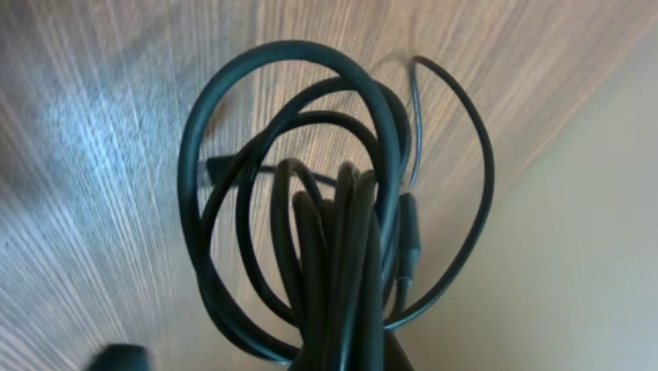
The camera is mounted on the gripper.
Judging from the image, how far is pixel (353, 4) from pixel (134, 323)? (Unit: cm)
approx. 24.7 centimetres
Which of pixel (627, 161) or pixel (39, 364) is the shorter distance from the camera?
pixel (39, 364)
What is the distance between the camera and pixel (143, 189)? (Unit: cm)
approx. 19.6 centimetres
Quick one: depth of pixel (538, 201)? (Unit: cm)
approx. 54.4 centimetres
Please report the distance between the lens and pixel (308, 150). (Unit: cm)
approx. 25.2 centimetres
